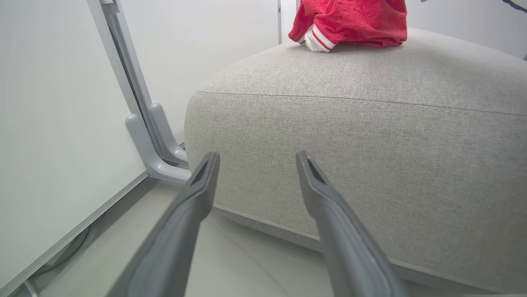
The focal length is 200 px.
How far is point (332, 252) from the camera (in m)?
0.06
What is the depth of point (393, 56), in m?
0.27
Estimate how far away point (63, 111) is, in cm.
37.1
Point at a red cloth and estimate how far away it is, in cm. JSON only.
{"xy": [357, 22], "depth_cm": 27.8}
